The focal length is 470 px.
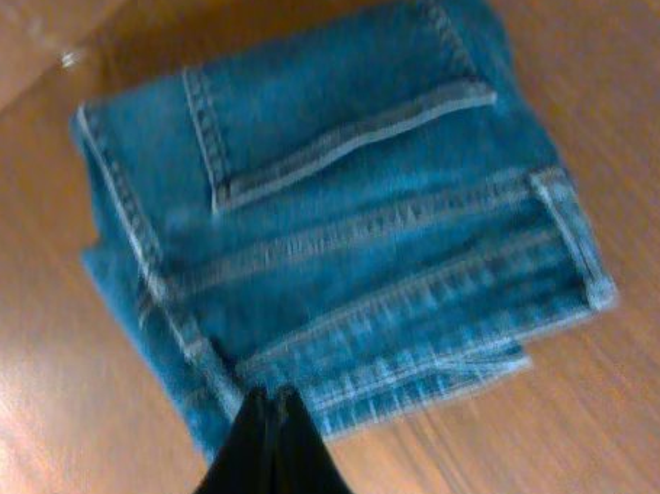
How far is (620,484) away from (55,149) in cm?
39.5

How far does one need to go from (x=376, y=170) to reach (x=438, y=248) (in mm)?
46

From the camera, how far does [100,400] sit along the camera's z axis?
285 millimetres

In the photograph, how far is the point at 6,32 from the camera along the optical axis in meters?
0.292

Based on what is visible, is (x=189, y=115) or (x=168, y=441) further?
(x=168, y=441)

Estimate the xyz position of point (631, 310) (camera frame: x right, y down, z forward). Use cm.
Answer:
(17.0, 3.6, 28.6)

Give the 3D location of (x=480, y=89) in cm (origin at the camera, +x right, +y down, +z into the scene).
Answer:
(6.9, -7.4, 22.7)

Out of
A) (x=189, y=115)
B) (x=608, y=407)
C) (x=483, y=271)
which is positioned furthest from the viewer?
(x=608, y=407)

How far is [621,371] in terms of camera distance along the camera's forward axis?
285 millimetres

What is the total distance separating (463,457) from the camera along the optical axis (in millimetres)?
283

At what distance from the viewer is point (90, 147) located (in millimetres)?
240

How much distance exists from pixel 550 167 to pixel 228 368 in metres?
0.178

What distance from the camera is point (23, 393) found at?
285 mm

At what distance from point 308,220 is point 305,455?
170 mm

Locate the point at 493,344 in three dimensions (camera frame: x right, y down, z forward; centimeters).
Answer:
(7.1, 4.3, 21.5)

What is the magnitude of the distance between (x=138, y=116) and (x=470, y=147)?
0.168 meters

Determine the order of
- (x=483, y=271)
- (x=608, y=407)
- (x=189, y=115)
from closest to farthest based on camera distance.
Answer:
(x=483, y=271)
(x=189, y=115)
(x=608, y=407)

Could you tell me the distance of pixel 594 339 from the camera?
0.285 meters

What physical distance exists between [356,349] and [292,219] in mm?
70

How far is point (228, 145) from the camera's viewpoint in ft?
0.781

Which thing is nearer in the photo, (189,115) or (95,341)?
(189,115)

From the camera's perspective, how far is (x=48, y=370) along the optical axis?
286mm

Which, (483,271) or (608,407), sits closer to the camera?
(483,271)
